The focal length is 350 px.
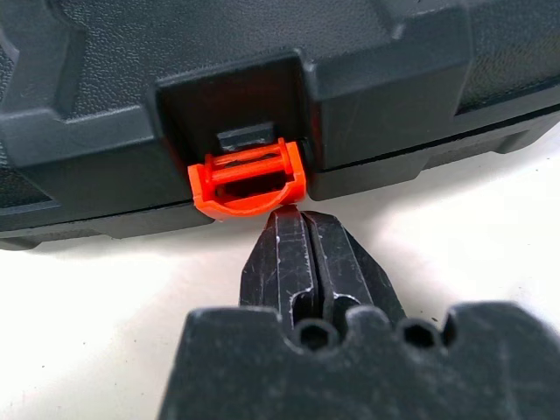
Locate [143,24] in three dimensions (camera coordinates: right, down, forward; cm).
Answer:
(-3.1, -4.2, 7.9)

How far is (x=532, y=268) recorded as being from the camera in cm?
10.5

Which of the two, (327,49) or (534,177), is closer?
(327,49)

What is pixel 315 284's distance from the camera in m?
0.064

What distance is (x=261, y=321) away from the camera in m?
0.051

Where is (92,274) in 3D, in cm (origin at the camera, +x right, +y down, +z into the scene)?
(-6.7, 2.4, 12.5)

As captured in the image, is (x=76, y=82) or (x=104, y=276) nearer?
(x=76, y=82)

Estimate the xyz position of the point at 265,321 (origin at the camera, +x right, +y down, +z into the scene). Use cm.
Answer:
(-0.2, 1.7, 5.1)

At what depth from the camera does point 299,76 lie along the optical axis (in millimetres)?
69

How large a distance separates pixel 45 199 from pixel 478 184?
0.131 m

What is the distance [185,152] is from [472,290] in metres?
0.094

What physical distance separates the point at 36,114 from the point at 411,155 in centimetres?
8.7

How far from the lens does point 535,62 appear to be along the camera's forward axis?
0.251ft

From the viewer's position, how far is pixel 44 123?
67 mm

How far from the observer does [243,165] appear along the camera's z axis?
78 millimetres

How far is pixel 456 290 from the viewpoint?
10.7 centimetres

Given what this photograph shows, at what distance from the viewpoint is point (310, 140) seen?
0.081 metres

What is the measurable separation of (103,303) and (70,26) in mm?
86

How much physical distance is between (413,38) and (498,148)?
0.072 meters

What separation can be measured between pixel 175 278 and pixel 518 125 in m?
0.113
